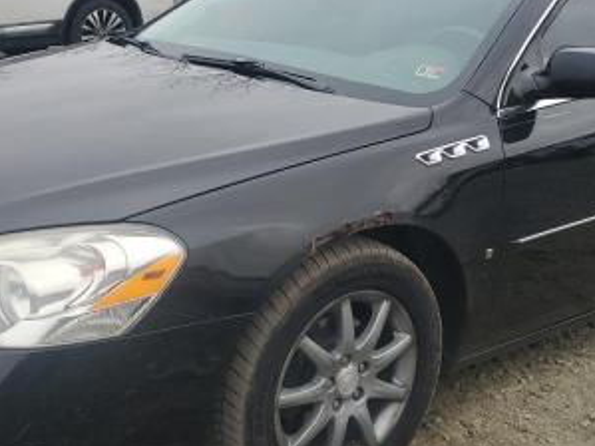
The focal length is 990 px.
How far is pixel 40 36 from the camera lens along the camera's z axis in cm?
917

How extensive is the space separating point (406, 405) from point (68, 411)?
3.35 ft

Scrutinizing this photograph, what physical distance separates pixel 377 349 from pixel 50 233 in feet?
3.14

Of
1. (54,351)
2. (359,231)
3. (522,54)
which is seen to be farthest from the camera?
(522,54)

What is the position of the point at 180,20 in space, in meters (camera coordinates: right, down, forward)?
(-0.45, -0.77, 3.75)

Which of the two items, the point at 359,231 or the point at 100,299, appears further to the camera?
the point at 359,231

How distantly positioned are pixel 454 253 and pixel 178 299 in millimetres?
910

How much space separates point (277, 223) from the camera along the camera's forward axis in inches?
92.7

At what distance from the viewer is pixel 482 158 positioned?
2.81 m

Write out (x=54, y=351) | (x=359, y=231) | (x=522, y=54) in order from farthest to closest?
1. (x=522, y=54)
2. (x=359, y=231)
3. (x=54, y=351)

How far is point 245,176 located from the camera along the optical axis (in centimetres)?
239

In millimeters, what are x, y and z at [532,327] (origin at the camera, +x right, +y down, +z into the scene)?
(753, 335, 3170)

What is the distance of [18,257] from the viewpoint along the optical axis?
2.14m

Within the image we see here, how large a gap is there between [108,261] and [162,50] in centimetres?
147

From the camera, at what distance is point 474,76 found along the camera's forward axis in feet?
9.58

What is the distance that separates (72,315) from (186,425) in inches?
15.8

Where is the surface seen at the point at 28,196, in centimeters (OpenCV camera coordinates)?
(-61, -6, 224)

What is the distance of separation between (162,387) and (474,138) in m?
1.16

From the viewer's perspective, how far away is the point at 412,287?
8.72ft

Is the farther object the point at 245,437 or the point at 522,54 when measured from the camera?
the point at 522,54

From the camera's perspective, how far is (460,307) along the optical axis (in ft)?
9.50

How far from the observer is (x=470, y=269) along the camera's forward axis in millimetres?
2833

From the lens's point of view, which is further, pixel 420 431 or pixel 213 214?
pixel 420 431
